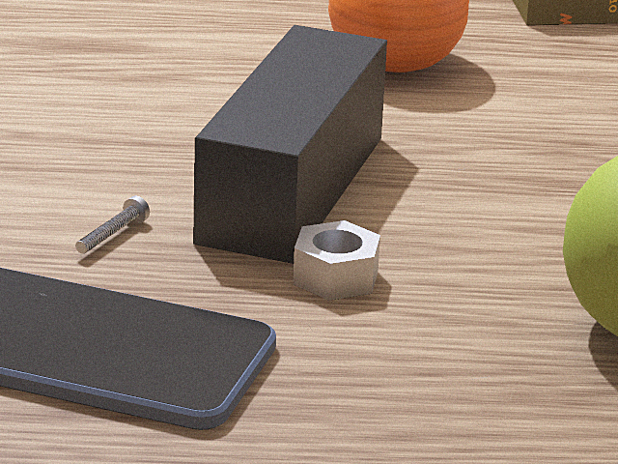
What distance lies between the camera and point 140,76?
1061 millimetres

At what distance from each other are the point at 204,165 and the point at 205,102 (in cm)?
14.5

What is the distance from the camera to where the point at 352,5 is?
1046 mm

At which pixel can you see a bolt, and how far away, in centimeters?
[128,215], 92.1 centimeters

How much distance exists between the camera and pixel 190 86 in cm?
105.3

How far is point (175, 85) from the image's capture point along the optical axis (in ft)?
3.46

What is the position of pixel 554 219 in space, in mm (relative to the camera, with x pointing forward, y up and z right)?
(947, 5, 105)

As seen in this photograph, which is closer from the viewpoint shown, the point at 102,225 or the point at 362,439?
the point at 362,439

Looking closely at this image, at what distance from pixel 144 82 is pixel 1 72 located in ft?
0.23

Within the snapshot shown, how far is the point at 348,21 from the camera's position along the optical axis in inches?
41.35

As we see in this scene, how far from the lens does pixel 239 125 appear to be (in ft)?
2.96

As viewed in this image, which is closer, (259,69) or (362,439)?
(362,439)

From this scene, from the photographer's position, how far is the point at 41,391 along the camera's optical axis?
2.648 ft

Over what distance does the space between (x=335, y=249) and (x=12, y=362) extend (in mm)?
153

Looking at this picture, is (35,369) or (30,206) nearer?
(35,369)

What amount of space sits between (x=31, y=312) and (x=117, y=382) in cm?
6.0

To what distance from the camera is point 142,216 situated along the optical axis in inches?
36.44

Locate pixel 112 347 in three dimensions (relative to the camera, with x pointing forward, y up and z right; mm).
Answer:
(826, -43, -73)
